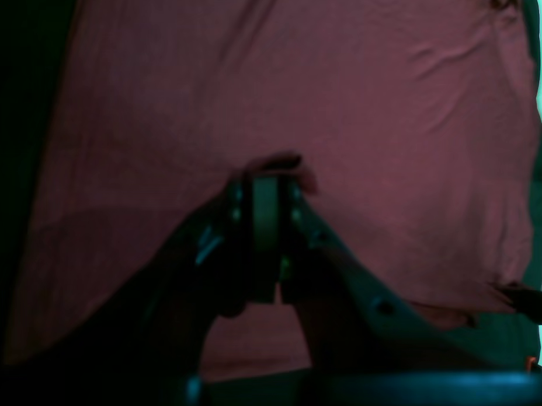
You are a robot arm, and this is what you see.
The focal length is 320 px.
For the spot at pixel (16, 233) and the red fabric located at (344, 96), which is farther from the camera? Tell me briefly. -> That's the red fabric located at (344, 96).
which one closer to camera, the spot at pixel (471, 99) or the spot at pixel (182, 48)? Tell me briefly. -> The closer one is the spot at pixel (182, 48).
i need the depth for the spot at pixel (541, 270)
Tell me briefly. -> Somewhere near 62.7 centimeters.
